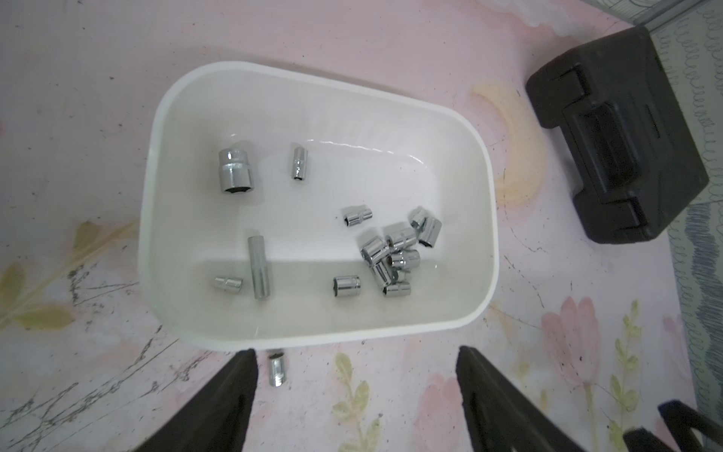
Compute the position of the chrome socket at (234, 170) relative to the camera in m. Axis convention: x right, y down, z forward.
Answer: (-0.093, -0.036, 0.193)
